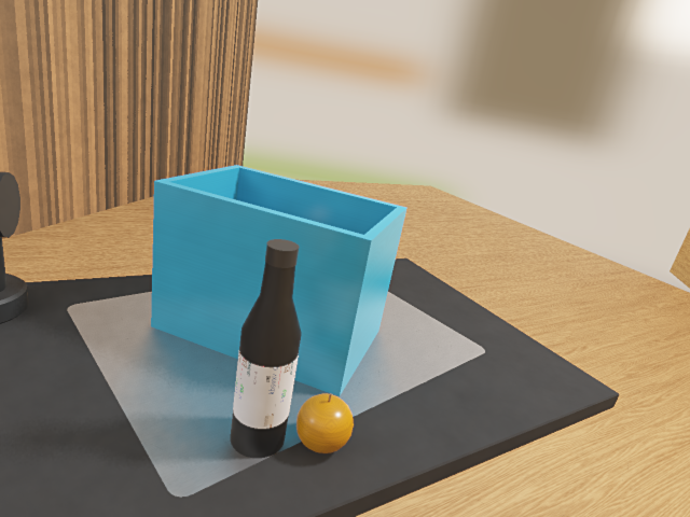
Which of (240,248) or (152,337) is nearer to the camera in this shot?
(240,248)

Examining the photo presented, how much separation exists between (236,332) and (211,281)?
0.077 metres

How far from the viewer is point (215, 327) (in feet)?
2.075

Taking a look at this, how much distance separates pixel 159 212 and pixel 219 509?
0.372 metres

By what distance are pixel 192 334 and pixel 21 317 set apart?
9.41 inches

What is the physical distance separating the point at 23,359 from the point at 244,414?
311 millimetres

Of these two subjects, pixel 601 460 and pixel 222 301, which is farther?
pixel 601 460

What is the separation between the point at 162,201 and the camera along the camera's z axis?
0.599m

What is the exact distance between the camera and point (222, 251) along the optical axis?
1.938 feet

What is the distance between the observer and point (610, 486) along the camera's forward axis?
1.695 m

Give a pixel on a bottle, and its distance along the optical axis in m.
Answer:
(267, 358), 0.435 m

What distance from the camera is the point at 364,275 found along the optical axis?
1.763ft

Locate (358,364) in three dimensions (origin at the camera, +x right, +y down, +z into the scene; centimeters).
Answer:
(2.0, 15.7, 67.1)

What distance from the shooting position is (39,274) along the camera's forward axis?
241.8 centimetres

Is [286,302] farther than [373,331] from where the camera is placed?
No

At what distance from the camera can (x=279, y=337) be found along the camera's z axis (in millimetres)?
433

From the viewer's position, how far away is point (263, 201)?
2.503 ft

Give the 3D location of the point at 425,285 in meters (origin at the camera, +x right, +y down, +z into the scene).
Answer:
(0.176, 0.060, 0.999)
